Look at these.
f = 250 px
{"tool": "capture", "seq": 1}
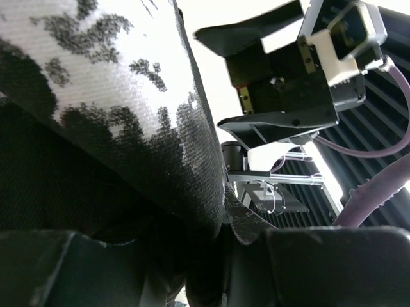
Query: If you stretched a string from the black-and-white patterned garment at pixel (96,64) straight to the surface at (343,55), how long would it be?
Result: 11.2 inches.
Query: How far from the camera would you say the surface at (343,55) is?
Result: 10.6 inches.
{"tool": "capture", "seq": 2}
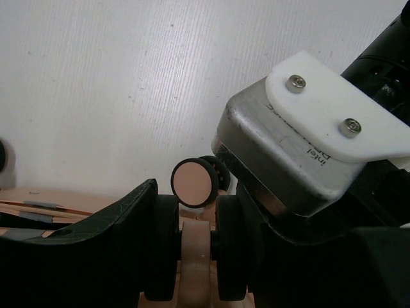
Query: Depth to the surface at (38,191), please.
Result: 13.0 inches.
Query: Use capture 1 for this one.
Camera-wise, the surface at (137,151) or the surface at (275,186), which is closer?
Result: The surface at (137,151).
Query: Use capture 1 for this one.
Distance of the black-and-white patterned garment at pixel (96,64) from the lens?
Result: 2.4 inches.
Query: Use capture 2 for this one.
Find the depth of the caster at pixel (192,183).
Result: 10.5 inches.
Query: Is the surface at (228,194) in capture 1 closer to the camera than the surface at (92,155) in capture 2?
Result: Yes.
